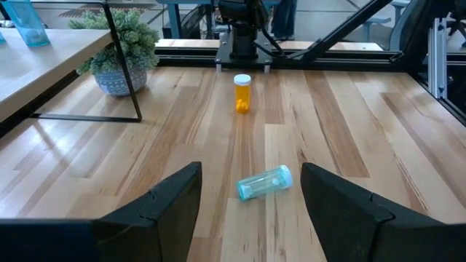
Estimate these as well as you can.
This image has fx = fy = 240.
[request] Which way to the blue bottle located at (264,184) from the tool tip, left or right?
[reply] Right.
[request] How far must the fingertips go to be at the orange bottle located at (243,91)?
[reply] 28.6 cm.
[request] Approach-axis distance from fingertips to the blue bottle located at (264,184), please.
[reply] 14.1 cm.
